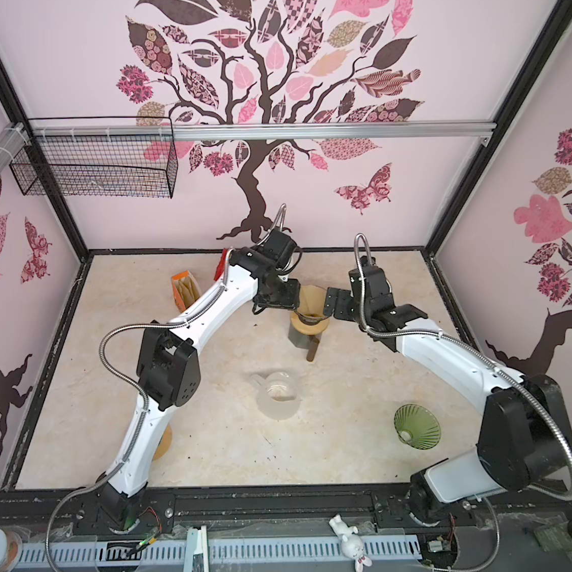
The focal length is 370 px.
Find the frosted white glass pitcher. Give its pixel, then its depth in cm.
(278, 396), 91.6 cm
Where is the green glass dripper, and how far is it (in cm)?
(416, 426), 84.4 cm
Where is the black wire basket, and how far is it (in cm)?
(84, 157), 96.5 cm
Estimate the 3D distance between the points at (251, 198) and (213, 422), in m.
0.661
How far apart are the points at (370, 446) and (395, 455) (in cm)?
5.6
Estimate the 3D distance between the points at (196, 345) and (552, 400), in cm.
47.0
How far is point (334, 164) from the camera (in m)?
1.056
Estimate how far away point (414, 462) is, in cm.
82.2
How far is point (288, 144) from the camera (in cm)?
100.2
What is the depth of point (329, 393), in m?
0.922
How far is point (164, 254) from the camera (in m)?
1.243
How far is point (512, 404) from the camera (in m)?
0.440
